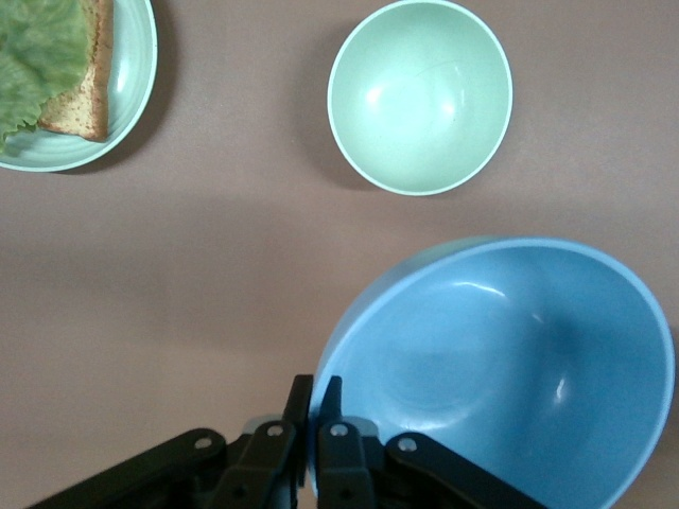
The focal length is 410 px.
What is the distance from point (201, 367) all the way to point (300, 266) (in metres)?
0.138

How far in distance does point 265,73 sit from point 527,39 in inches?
8.65

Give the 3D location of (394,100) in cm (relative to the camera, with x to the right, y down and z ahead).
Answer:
(4.2, -13.0, 33.6)

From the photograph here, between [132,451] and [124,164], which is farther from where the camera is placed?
[132,451]

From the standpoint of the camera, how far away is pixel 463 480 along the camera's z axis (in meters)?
0.096

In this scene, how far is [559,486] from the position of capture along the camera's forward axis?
0.560 ft

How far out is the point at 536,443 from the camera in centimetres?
18.5

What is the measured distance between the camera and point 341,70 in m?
0.295

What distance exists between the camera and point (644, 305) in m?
0.145

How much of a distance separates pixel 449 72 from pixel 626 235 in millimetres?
230

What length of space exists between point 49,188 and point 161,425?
243 mm

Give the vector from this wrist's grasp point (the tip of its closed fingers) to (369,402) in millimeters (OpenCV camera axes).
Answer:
(22, 3, 22)

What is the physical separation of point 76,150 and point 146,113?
0.062m

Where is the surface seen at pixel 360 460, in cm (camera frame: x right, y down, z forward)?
(0.4, 5.0, 10.1)

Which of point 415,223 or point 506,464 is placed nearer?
point 506,464

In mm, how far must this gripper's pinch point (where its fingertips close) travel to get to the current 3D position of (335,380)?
21

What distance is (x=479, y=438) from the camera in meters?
0.194

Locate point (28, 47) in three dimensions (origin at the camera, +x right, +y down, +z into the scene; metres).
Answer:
(-0.224, -0.151, 0.291)

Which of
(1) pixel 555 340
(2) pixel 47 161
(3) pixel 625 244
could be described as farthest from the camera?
(3) pixel 625 244

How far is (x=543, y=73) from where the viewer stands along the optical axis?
347 mm

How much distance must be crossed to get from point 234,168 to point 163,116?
70 mm

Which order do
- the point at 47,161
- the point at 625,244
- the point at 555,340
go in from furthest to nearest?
the point at 625,244, the point at 47,161, the point at 555,340

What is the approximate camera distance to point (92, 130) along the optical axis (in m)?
0.314

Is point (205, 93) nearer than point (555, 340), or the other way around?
point (555, 340)

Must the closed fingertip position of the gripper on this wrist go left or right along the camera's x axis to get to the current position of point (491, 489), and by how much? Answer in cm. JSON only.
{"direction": "right", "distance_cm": 4.5}

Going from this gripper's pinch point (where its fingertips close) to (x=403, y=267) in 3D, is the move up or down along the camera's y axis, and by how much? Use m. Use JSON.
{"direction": "up", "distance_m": 0.059}

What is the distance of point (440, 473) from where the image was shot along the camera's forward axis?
9.9 centimetres
